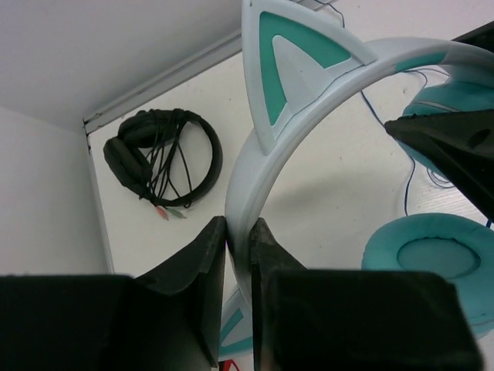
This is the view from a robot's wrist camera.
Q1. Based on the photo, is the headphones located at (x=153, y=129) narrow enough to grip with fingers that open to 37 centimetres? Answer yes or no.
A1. Yes.

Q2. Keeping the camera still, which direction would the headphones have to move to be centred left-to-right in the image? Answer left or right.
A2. Right.

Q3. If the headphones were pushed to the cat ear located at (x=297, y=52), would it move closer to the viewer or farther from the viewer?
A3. Closer.

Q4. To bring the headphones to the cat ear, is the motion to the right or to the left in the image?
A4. Right.

